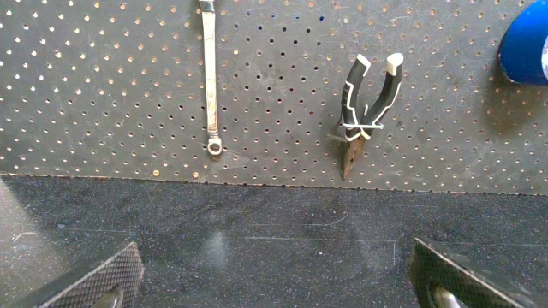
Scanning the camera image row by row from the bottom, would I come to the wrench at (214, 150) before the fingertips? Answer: No
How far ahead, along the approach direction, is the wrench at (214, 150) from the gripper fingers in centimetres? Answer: About 25 centimetres
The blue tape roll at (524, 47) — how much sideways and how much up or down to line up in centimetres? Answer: Right by 25 centimetres, up by 5 centimetres
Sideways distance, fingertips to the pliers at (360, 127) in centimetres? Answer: Right by 9 centimetres
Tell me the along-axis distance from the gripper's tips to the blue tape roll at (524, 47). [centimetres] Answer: About 26 centimetres
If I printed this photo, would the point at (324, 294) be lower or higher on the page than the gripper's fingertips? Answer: Lower
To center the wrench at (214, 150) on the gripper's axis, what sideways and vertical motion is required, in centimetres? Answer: Left by 9 centimetres, down by 8 centimetres
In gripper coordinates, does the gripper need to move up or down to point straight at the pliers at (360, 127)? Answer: Down
